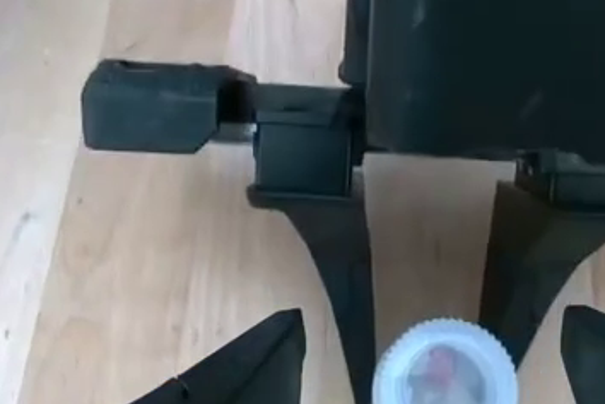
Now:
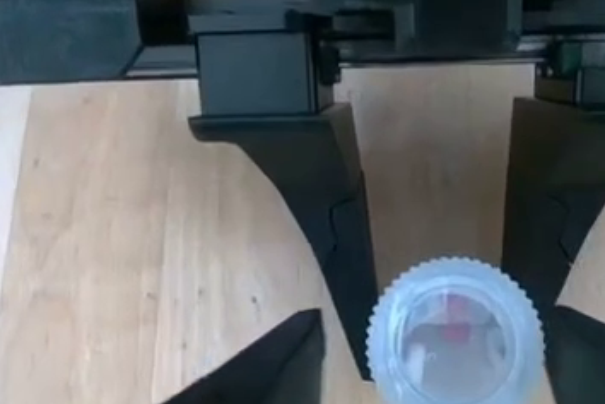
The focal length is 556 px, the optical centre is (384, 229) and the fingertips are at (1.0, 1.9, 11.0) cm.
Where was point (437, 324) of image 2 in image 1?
[434, 373]
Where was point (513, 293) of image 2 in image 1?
[496, 350]
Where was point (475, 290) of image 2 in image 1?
[466, 346]
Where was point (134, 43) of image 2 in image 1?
[211, 127]
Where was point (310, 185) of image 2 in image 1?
[335, 248]
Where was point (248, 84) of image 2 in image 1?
[297, 166]
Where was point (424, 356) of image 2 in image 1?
[419, 398]
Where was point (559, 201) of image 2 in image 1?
[531, 274]
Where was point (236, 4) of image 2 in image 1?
[290, 96]
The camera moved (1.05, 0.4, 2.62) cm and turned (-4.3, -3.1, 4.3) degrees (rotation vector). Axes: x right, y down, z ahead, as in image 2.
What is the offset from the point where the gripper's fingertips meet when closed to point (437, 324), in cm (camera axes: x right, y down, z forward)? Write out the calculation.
In image 1: (434, 373)
Lens distortion: small
With the camera's turn undone = (434, 373) rotated by (4.3, 3.1, -4.3) degrees = (472, 325)
Shift in x = 472 − 437 = 35 px
Pixels from centre = 472 − 384 = 88 px
Depth = (focal length × move right − pixels from centre × move ahead) / shift = (556 × 1.05 − 88 × 2.62) / 35 = (583.8 − 230.56) / 35 = 353.24 / 35 = 10.1 cm
Right of the camera = (x − centre x) × depth / focal length = (437 − 384) × 10.1 / 556 = 1.0 cm
Down from the camera = (y − centre y) × depth / focal length = (324 − 229) × 10.1 / 556 = 1.7 cm
From the fingertips = (right, down, depth) − fingertips = (1.0, 1.7, 10.1) − (1.0, 1.9, 11.0) = (0.0, -0.2, -0.9) cm
Between the fingers? yes
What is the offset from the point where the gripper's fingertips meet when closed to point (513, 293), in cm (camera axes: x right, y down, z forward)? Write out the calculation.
In image 1: (496, 350)
Lens distortion: small
With the camera's turn undone = (496, 350) rotated by (4.3, 3.1, -4.3) degrees = (533, 298)
Shift in x = 533 − 513 = 20 px
Pixels from centre = 533 − 384 = 149 px
Depth = (focal length × move right − pixels from centre × move ahead) / shift = (556 × 1.05 − 149 × 2.62) / 20 = (583.8 − 390.38) / 20 = 193.42 / 20 = 9.7 cm
Right of the camera = (x − centre x) × depth / focal length = (513 − 384) × 9.7 / 556 = 2.3 cm
Down from the camera = (y − centre y) × depth / focal length = (293 − 229) × 9.7 / 556 = 1.1 cm
From the fingertips = (right, down, depth) − fingertips = (2.3, 1.1, 9.7) − (1.0, 1.9, 11.0) = (1.3, -0.8, -1.3) cm
Between the fingers? maybe
